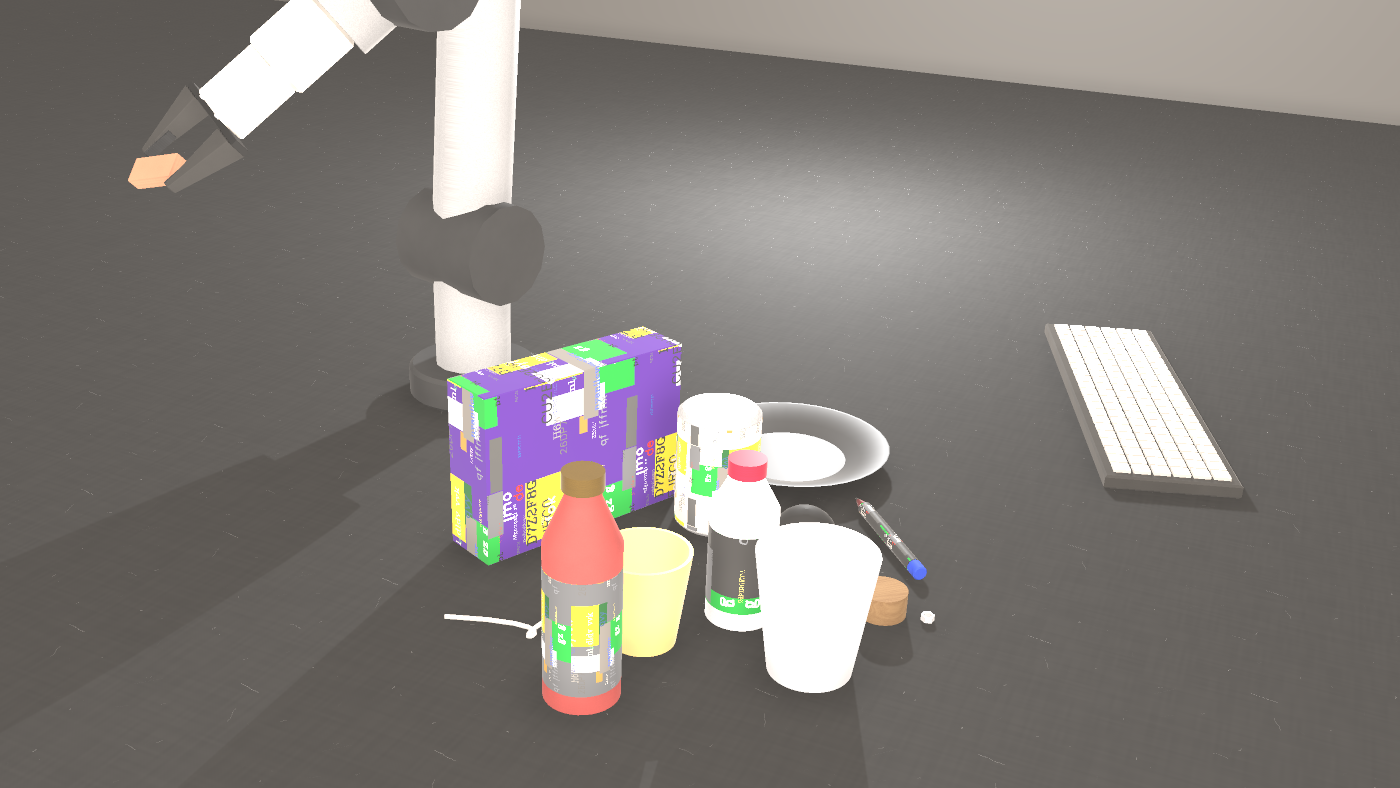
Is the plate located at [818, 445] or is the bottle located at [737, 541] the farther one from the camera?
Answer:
The plate
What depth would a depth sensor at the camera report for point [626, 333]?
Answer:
48 inches
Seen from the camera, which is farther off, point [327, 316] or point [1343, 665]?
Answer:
Point [327, 316]
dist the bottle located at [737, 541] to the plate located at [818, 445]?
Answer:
14 inches
